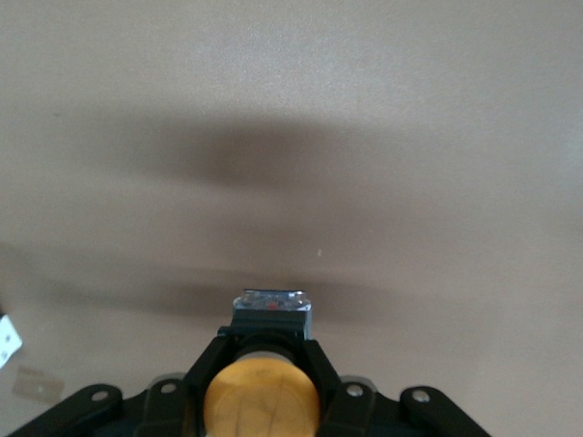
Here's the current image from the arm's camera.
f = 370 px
Prompt: I'd like the distance from the camera to the point at x=131, y=109.
Response: 18.7 cm

Prompt: I'd like the distance from the camera to the yellow button seen at x=262, y=406.
Response: 11.5 cm

Prompt: I'd like the distance from the camera to the point at x=33, y=176.
Response: 19.4 cm

